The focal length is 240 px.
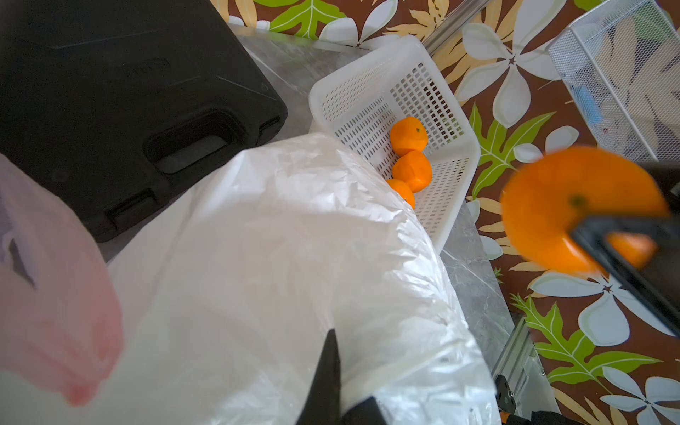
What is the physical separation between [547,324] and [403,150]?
57.5 cm

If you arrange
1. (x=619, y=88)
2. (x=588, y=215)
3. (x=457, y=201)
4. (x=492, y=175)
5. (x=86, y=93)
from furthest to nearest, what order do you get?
(x=492, y=175) → (x=619, y=88) → (x=457, y=201) → (x=86, y=93) → (x=588, y=215)

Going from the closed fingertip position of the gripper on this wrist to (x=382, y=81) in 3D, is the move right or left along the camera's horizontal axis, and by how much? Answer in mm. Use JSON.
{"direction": "right", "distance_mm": 92}

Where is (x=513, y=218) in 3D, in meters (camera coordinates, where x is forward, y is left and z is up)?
(0.164, -0.120, -0.005)

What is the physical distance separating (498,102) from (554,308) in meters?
0.494

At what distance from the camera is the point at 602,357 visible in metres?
0.536

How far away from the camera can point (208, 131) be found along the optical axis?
0.266 meters

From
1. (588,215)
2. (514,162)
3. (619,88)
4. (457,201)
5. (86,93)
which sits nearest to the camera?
(588,215)

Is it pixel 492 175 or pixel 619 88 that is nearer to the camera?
pixel 619 88

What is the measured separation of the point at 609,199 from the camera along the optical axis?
0.431ft

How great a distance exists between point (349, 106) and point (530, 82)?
426 millimetres

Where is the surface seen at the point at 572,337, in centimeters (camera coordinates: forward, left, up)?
(57.1, -56.3, -28.6)

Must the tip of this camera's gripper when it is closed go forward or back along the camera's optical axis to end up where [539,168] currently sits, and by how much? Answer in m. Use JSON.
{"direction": "forward", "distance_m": 0.062}

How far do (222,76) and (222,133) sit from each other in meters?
0.056

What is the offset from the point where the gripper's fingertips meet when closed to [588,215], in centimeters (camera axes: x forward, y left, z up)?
(3.9, -14.1, 4.7)

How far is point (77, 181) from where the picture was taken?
0.577ft

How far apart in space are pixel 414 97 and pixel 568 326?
628 mm

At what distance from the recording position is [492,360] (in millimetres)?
518

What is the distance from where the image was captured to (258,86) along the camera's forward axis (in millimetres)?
283

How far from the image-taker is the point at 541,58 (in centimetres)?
50.4

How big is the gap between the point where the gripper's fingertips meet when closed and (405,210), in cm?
9.4

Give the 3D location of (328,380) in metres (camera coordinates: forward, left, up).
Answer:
(0.068, 0.003, -0.046)

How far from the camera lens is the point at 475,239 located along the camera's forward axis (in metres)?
0.609

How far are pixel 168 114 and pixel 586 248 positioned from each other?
12.90 inches

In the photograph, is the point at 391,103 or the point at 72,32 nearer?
the point at 72,32

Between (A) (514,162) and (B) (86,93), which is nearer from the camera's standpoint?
(B) (86,93)

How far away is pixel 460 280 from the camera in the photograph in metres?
0.525
